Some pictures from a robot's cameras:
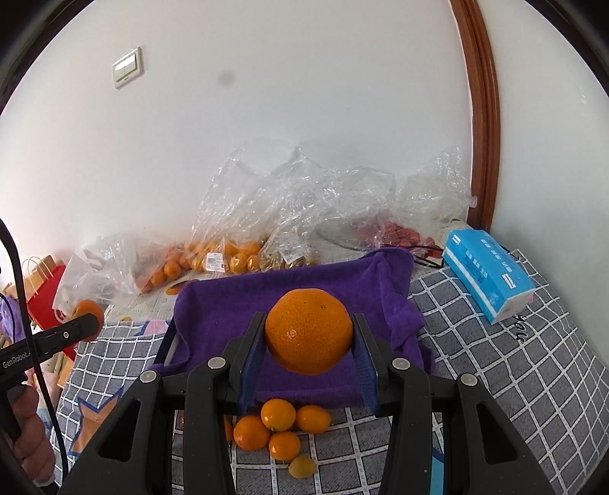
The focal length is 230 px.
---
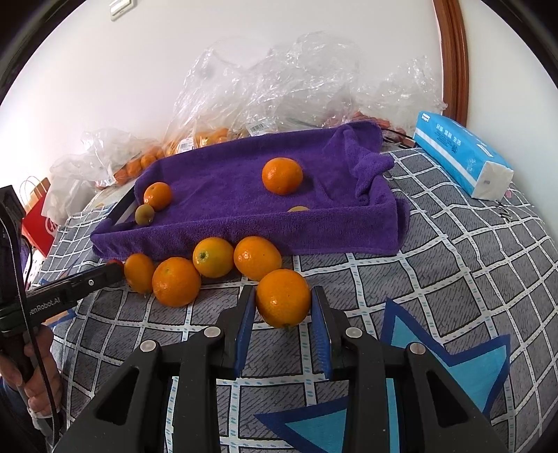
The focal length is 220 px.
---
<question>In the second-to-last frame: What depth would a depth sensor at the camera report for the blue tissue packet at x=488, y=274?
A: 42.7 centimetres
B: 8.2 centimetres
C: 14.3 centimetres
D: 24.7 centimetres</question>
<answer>D</answer>
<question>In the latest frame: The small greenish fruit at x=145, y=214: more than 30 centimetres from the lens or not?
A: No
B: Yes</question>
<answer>A</answer>
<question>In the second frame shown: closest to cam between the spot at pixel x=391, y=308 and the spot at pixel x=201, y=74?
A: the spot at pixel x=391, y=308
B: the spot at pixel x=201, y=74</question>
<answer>A</answer>
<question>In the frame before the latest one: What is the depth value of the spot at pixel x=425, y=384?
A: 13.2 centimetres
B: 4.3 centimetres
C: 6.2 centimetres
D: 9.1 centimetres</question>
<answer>C</answer>
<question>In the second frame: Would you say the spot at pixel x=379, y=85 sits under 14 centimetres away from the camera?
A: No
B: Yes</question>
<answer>A</answer>
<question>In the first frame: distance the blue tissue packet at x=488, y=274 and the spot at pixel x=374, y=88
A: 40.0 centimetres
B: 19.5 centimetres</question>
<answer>A</answer>
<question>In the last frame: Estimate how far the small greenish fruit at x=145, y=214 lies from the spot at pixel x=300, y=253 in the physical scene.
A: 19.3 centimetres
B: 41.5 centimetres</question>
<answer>A</answer>
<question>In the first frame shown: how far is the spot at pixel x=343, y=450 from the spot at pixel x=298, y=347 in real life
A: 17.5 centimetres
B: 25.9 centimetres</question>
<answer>A</answer>
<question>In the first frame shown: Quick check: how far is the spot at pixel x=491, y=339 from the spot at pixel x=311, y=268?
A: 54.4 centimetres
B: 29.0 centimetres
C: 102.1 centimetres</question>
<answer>B</answer>
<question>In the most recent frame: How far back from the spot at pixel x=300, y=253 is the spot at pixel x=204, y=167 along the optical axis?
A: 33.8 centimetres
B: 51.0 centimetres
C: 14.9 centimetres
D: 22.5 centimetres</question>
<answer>C</answer>
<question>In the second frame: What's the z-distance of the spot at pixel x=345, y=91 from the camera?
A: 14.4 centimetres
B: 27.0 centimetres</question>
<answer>B</answer>
